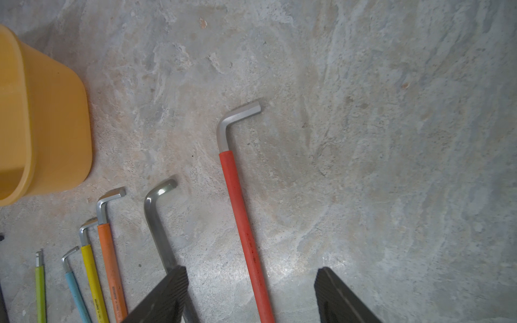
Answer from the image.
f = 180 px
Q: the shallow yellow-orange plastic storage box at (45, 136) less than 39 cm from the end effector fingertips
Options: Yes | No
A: Yes
